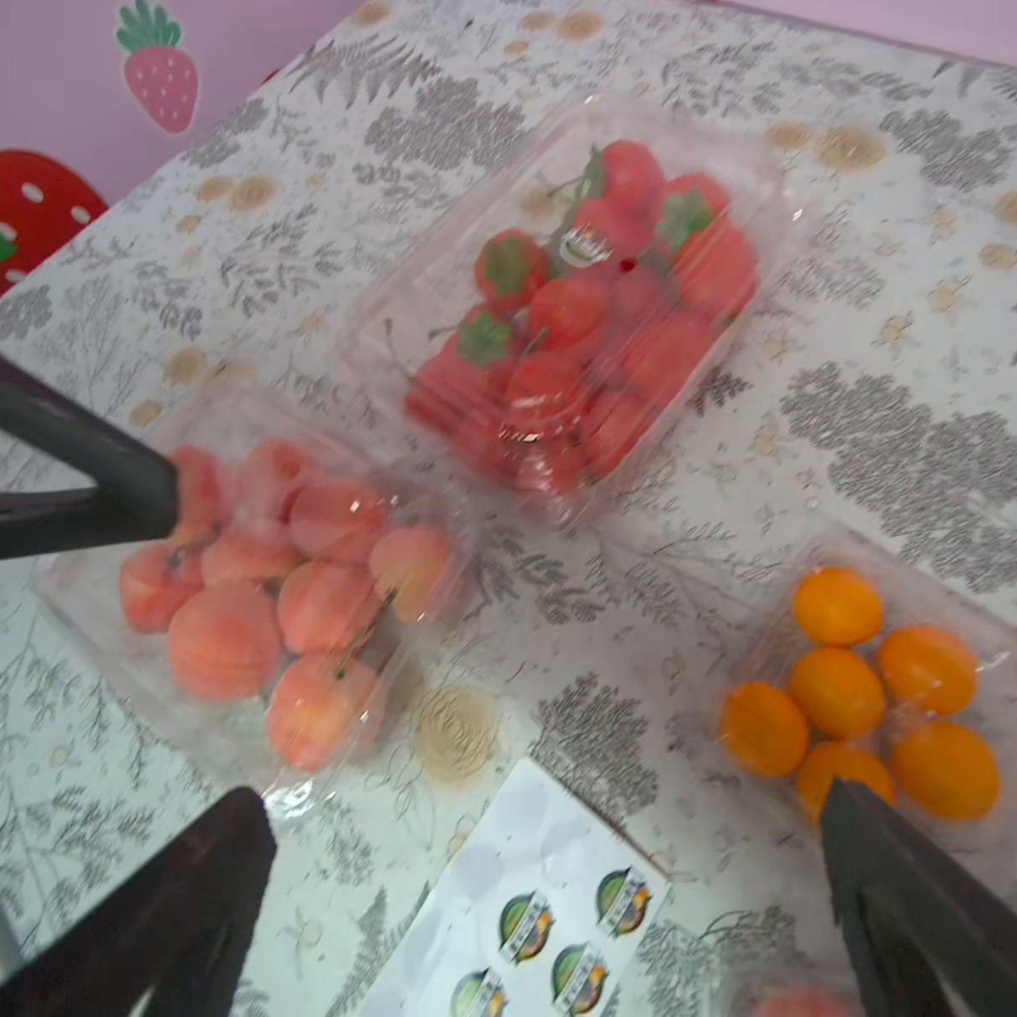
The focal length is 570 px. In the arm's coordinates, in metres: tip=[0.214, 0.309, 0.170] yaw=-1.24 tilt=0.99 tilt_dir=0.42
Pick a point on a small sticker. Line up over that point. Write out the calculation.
Small sticker: pixel (623, 891)
Going straight down, the gripper lands at: (601, 840)
Error right in the picture ≈ 0.007 m
Error up in the picture ≈ -0.016 m
Picture right, in the arm's axes = (cos(yaw), sin(yaw)) = (cos(-1.24), sin(-1.24)) = (0.325, -0.946)
Picture up, in the arm's axes = (-sin(yaw), cos(yaw)) = (0.946, 0.325)
Move = error right × picture right + error up × picture up = 0.007 × (0.325, -0.946) + (-0.016) × (0.946, 0.325) = (-0.013, -0.012) m
New position = tip + move = (0.214, 0.309) + (-0.013, -0.012) = (0.201, 0.297) m
Distance to move = √((-0.013)² + (-0.012)²) = 0.018 m
Lined up before the move (within 0.02 m)? 0.018 < 0.02, so yes
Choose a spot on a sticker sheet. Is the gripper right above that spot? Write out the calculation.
Sticker sheet: pixel (544, 902)
Going straight down, the gripper lands at: (601, 840)
Error right in the picture ≈ -0.024 m
Error up in the picture ≈ -0.020 m
Picture right, in the arm's axes = (cos(yaw), sin(yaw)) = (cos(-1.24), sin(-1.24)) = (0.325, -0.946)
Picture up, in the arm's axes = (-sin(yaw), cos(yaw)) = (0.946, 0.325)
Move = error right × picture right + error up × picture up = -0.024 × (0.325, -0.946) + (-0.020) × (0.946, 0.325) = (-0.027, 0.016) m
New position = tip + move = (0.214, 0.309) + (-0.027, 0.016) = (0.187, 0.325) m
Distance to move = √((-0.027)² + 0.016²) = 0.031 m
Lined up (within 0.02 m)? 0.031 ≥ 0.02, so no
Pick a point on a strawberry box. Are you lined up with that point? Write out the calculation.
Strawberry box: pixel (538, 336)
Going straight down, the gripper lands at: (601, 840)
Error right in the picture ≈ -0.017 m
Error up in the picture ≈ 0.194 m
Picture right, in the arm's axes = (cos(yaw), sin(yaw)) = (cos(-1.24), sin(-1.24)) = (0.325, -0.946)
Picture up, in the arm's axes = (-sin(yaw), cos(yaw)) = (0.946, 0.325)
Move = error right × picture right + error up × picture up = -0.017 × (0.325, -0.946) + 0.194 × (0.946, 0.325) = (0.178, 0.079) m
New position = tip + move = (0.214, 0.309) + (0.178, 0.079) = (0.392, 0.388) m
Distance to move = √(0.178² + 0.079²) = 0.195 m
Lined up (within 0.02 m)? 0.195 ≥ 0.02, so no
